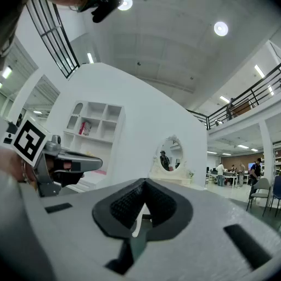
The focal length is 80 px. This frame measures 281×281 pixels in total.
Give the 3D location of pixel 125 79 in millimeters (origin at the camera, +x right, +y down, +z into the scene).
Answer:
(-390, -1542, 1807)

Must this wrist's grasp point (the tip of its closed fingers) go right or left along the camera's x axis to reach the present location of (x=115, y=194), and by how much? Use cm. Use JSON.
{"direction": "left", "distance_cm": 2.4}

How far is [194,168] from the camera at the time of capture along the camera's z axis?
140.2 centimetres

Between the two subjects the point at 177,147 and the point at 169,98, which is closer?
the point at 177,147

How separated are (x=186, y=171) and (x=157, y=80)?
17.373 feet

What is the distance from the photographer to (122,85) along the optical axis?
175.6cm

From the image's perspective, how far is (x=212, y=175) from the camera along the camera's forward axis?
5285 millimetres

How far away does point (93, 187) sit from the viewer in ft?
2.438

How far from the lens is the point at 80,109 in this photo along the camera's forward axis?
1288 mm

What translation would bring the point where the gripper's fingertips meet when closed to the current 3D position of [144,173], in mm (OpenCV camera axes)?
(58, 513, 1258)

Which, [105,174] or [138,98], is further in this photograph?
[138,98]

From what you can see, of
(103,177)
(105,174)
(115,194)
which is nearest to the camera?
(115,194)

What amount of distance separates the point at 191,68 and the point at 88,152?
19.005 ft

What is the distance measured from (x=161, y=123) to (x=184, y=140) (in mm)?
576

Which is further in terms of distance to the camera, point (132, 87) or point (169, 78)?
point (169, 78)

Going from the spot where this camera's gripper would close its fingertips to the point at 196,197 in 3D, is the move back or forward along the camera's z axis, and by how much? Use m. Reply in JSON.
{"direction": "back", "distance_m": 0.052}

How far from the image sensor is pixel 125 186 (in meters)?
0.088

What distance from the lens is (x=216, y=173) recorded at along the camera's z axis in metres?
4.957

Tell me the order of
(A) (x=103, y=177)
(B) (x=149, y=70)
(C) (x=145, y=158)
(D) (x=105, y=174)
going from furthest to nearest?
1. (B) (x=149, y=70)
2. (C) (x=145, y=158)
3. (D) (x=105, y=174)
4. (A) (x=103, y=177)

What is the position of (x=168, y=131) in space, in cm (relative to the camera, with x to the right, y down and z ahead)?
(55.2, -17.6, 154.8)

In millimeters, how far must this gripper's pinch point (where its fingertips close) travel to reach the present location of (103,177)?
1126

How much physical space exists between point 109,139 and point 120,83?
1417 millimetres

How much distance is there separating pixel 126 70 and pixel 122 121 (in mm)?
4703

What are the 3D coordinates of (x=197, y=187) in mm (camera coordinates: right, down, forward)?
(862, 743, 1012)

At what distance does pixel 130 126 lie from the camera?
1543 millimetres

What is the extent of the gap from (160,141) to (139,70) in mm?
4841

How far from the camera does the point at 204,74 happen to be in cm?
308.1
